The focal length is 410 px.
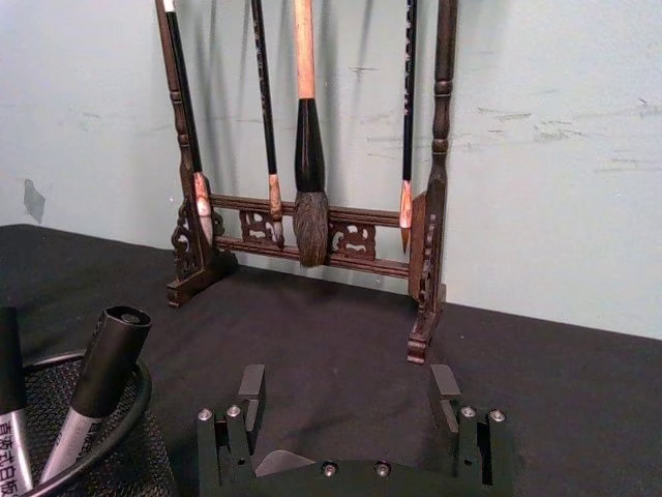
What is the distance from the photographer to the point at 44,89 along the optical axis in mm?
570

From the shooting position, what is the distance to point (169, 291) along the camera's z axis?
1.381ft

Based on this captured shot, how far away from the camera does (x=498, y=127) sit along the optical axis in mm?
326

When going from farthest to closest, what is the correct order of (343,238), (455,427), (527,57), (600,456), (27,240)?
(27,240)
(343,238)
(527,57)
(600,456)
(455,427)

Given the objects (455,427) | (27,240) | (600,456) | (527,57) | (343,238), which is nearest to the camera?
(455,427)

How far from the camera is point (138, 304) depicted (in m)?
0.431

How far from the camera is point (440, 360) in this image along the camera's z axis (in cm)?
32.2

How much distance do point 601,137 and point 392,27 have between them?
7.21 inches

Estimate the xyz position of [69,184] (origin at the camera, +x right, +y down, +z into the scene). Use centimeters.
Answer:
(-40.3, -9.9, 62.9)

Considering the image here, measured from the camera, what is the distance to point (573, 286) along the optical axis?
34.4 centimetres

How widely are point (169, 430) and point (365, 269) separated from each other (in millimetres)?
197

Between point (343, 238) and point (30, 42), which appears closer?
point (343, 238)

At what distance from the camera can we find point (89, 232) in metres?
0.649

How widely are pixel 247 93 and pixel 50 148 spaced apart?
0.394m

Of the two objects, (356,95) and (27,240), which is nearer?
(356,95)

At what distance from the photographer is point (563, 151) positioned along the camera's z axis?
312 millimetres

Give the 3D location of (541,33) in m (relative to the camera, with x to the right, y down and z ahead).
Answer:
(0.153, -0.155, 0.291)

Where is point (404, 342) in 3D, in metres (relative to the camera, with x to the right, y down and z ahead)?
(0.065, 0.080, 0.348)

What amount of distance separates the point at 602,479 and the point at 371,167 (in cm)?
28.6

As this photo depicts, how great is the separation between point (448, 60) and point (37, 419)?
0.314 metres

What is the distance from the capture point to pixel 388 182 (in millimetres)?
388

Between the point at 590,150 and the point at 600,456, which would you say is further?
the point at 590,150

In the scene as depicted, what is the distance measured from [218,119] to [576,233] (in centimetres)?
37.0
